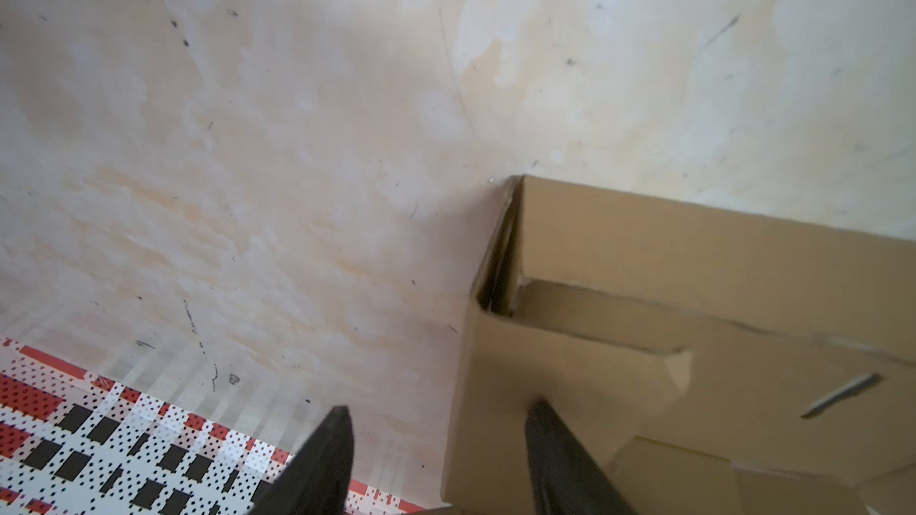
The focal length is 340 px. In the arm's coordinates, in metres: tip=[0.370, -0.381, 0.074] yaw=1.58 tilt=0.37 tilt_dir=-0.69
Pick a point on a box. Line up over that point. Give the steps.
Box: pixel (719, 334)
Spot straight below the gripper: (478, 252)
Gap right in the picture ≈ 0.060 m
Gap up in the picture ≈ 0.031 m, ignoring height (the point only appears below the landing spot because of the viewpoint)
Picture right, in the arm's axes = (cos(yaw), sin(yaw)) = (cos(1.58), sin(1.58)) = (-0.009, 1.000)
Picture up, in the arm's axes = (-sin(yaw), cos(yaw)) = (-1.000, -0.009)
Move = gap right * picture right + gap up * picture up = 0.060 * (-0.009, 1.000) + 0.031 * (-1.000, -0.009) = (-0.032, 0.060) m
Target = tip + move = (0.370, -0.381) + (-0.032, 0.060) = (0.338, -0.321) m
Length of the move = sqrt((-0.032)^2 + 0.060^2) = 0.068 m
Lined up before moving (within 0.02 m)? 0.068 >= 0.02, so no
